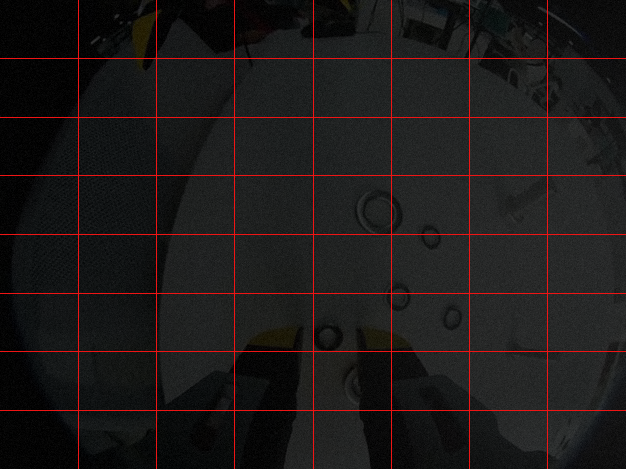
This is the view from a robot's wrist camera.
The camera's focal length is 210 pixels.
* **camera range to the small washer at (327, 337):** 117 mm
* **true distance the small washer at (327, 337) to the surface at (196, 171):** 174 mm
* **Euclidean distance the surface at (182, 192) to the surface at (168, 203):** 16 mm
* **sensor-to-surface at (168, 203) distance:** 149 mm
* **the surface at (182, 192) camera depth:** 158 mm
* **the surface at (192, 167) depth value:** 162 mm
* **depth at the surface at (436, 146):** 161 mm
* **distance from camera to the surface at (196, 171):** 157 mm
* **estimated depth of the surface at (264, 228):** 139 mm
